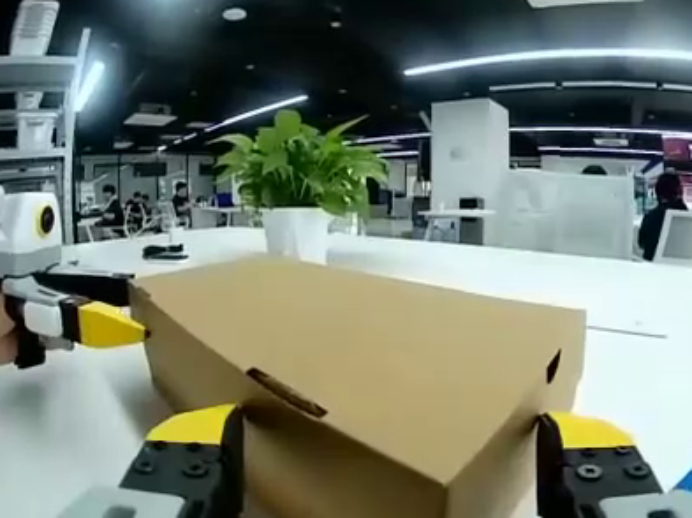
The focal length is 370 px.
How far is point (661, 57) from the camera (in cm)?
264.3
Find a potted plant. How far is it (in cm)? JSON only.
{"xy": [303, 177], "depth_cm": 71.4}
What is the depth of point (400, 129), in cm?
556.6
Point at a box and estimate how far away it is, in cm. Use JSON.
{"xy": [393, 397], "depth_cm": 10.3}
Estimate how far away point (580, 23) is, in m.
2.546
